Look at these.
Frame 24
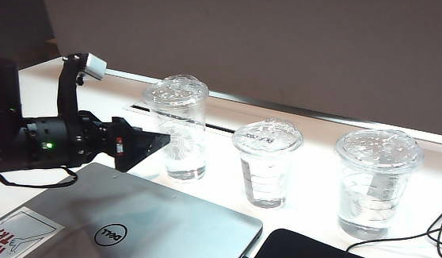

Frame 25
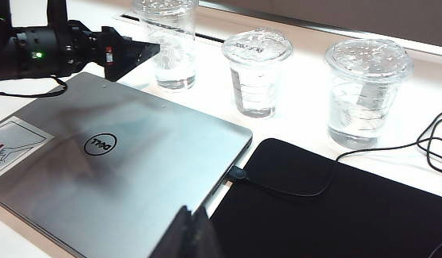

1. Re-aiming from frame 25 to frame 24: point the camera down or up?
up
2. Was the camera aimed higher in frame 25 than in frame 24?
no
